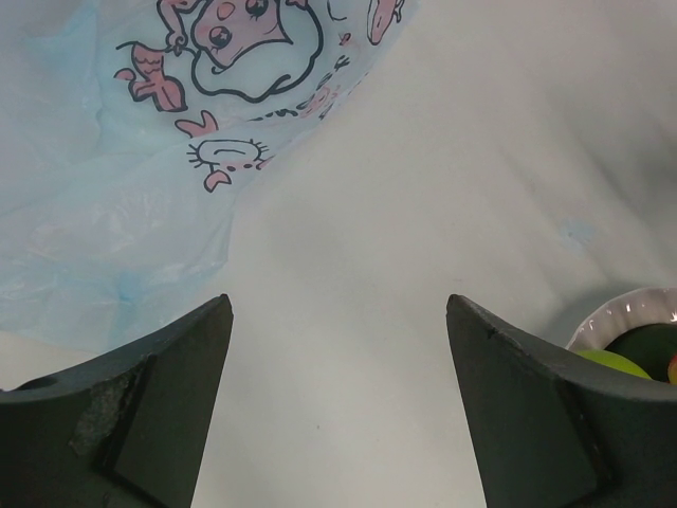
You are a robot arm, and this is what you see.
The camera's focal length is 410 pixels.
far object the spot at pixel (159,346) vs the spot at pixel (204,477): The spot at pixel (204,477).
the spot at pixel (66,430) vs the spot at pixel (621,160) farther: The spot at pixel (621,160).
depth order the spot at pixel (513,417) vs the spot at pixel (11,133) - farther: The spot at pixel (11,133).
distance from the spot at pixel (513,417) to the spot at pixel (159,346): 8.4 centimeters.
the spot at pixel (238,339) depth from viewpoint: 39.1 centimeters.
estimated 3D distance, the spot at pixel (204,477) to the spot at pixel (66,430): 37.2 centimeters.
